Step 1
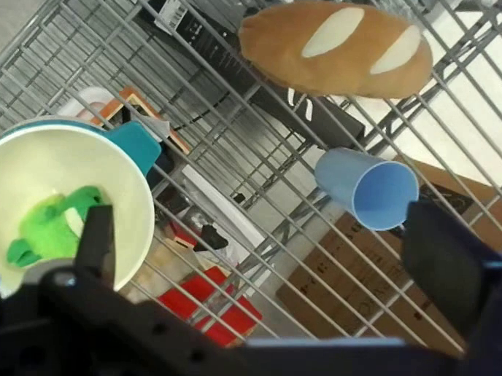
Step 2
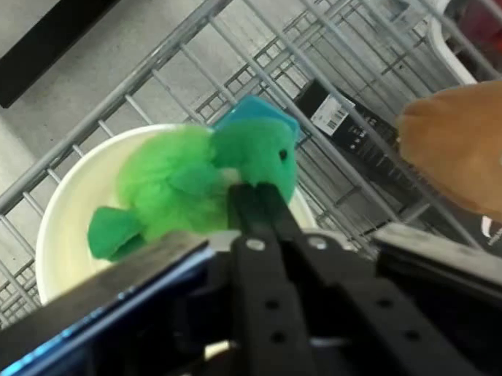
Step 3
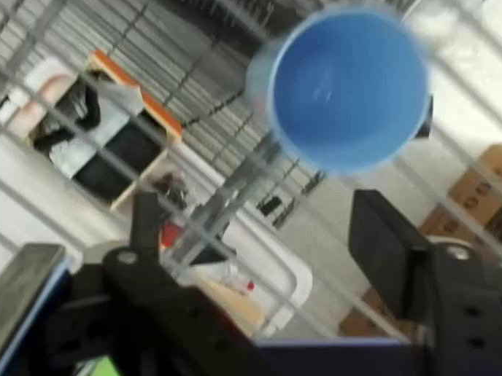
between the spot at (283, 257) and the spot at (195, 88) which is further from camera spot at (195, 88)
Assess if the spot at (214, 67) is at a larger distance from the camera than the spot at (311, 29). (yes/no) yes
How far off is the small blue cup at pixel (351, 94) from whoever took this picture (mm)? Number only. 193
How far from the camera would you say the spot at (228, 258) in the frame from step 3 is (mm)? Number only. 590
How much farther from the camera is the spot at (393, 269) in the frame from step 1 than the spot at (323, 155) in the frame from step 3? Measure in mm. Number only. 915
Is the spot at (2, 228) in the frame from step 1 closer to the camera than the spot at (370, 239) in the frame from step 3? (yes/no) no
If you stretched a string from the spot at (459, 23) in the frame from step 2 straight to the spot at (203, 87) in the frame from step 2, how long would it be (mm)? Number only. 425
